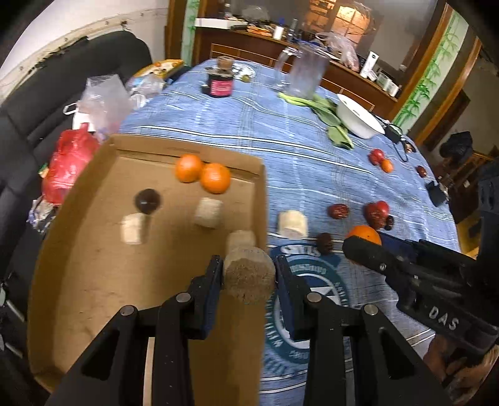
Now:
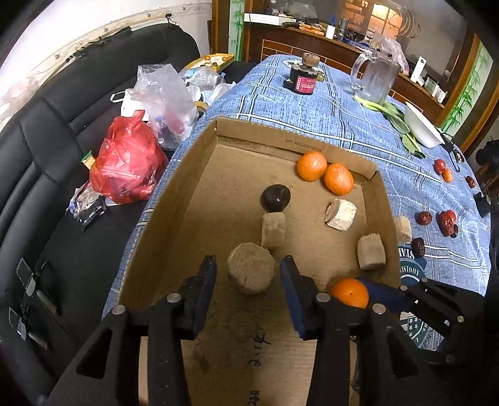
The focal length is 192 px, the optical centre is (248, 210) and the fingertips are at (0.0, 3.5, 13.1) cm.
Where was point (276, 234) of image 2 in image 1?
[130, 232]
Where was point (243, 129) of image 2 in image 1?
[133, 141]
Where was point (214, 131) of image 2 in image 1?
[111, 146]
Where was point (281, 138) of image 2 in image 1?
[162, 146]
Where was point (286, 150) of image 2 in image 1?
[169, 156]
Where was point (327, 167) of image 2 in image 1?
[201, 168]
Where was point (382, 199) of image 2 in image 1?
[261, 194]
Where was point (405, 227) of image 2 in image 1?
[294, 222]
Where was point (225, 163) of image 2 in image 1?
[119, 173]
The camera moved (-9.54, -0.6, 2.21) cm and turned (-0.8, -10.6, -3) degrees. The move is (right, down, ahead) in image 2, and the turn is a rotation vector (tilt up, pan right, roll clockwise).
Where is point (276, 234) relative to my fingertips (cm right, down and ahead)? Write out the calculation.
Same point in image 1: (130, 232)
Lens distortion: too large to triangulate
Depth ≈ 14.0 cm
Right of the camera = (x − centre x) × depth / focal length = (276 − 248) × 14.0 / 192 = 2.0 cm
Down from the camera = (y − centre y) × depth / focal length = (234 − 210) × 14.0 / 192 = 1.8 cm
Offset = (right, down, depth) − fingertips = (2.0, 1.8, 14.0) − (0.0, 3.5, 13.1) = (2.0, -1.7, 0.9) cm
Would closing now pinch that exact spot? maybe
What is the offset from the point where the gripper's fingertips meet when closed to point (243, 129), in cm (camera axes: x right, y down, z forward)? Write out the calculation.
Same point in image 1: (133, 141)
Lens distortion: too large to triangulate
Depth ≈ 19.5 cm
Right of the camera ≈ -0.6 cm
Down from the camera ≈ -8.8 cm
Offset = (right, down, depth) − fingertips = (-0.6, -8.8, 19.5) − (0.0, 3.5, 13.1) = (-0.6, -12.3, 6.4) cm
Would closing now pinch that exact spot? no
